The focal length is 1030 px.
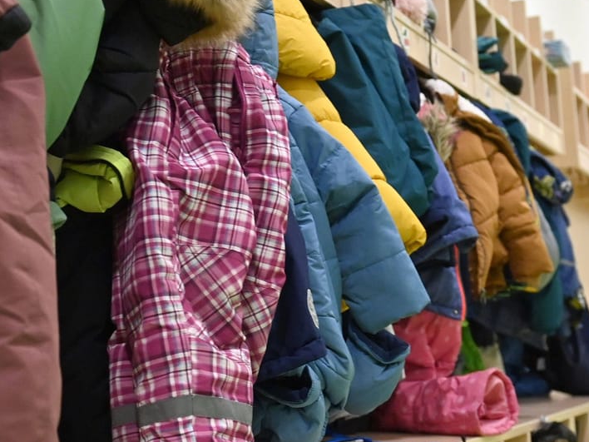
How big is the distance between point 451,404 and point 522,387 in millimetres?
1536

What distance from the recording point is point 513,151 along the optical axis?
3106 mm

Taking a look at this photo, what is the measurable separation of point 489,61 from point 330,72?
172cm

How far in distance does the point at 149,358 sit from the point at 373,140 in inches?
42.9

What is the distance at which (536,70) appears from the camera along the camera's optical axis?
4.47m

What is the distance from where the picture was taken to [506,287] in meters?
3.17

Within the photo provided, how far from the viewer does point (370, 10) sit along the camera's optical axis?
247cm

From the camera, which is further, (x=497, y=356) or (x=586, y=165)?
(x=586, y=165)

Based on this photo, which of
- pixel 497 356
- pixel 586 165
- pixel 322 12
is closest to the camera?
pixel 322 12

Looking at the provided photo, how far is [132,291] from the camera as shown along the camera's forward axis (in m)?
1.38

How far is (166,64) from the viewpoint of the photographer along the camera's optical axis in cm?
165

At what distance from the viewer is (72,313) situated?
1.43 meters

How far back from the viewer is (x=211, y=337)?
141 centimetres

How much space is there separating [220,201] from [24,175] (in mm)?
479

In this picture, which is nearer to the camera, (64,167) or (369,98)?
(64,167)

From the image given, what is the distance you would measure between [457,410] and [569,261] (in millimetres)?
1712

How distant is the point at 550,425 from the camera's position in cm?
284

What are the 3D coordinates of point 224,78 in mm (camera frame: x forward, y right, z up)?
(1656, -115, 231)

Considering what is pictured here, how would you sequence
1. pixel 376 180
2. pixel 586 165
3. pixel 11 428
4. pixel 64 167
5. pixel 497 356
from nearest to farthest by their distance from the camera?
pixel 11 428 < pixel 64 167 < pixel 376 180 < pixel 497 356 < pixel 586 165

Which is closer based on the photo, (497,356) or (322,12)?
(322,12)

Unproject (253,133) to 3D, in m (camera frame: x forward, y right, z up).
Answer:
(1.61, -0.07, 0.14)

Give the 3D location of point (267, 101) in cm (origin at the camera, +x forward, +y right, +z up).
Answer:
(166, -4, 19)

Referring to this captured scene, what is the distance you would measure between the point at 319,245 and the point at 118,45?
0.54 m
